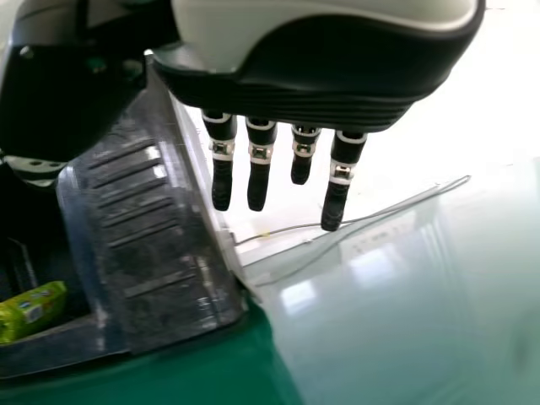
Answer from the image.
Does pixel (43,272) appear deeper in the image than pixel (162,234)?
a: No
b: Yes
b
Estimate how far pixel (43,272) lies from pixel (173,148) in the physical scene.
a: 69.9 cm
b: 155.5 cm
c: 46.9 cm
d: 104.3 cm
c
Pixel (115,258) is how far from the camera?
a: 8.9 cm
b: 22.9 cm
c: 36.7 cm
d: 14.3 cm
b
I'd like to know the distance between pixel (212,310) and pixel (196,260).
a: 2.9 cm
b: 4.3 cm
b
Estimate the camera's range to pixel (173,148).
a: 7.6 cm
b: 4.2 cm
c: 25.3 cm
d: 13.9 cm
c
